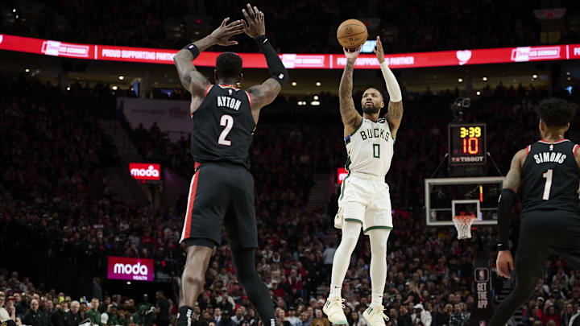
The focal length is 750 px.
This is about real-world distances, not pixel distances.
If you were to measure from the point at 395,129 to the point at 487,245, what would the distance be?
45.3 ft

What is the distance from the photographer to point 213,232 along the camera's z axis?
6.49 meters

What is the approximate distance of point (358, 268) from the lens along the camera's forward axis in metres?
25.6

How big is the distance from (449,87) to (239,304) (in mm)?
28710

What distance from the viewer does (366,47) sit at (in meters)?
39.9

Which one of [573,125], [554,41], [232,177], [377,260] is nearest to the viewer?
[232,177]

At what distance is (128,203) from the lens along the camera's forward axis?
3703 centimetres

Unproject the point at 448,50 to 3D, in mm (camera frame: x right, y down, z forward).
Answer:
(8510, -6063, 40125)

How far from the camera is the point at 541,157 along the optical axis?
272 inches

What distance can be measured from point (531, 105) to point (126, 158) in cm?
2112

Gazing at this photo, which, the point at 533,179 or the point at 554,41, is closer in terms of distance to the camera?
the point at 533,179

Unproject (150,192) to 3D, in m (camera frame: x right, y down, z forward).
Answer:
(-7.22, 1.54, 38.53)

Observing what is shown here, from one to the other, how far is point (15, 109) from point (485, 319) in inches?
979

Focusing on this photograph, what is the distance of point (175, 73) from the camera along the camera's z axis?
150 feet

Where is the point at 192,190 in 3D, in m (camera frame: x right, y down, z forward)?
(-0.87, 0.25, 6.72)

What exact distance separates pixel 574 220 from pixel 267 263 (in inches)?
790

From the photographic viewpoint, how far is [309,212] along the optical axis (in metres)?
33.6

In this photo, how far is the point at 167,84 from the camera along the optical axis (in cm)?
4762

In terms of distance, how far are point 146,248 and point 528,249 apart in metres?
21.5

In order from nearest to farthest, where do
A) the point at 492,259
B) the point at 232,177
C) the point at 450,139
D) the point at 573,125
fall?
the point at 232,177, the point at 450,139, the point at 492,259, the point at 573,125

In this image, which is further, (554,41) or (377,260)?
(554,41)

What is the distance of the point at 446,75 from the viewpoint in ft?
148

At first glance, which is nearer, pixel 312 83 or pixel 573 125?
pixel 573 125
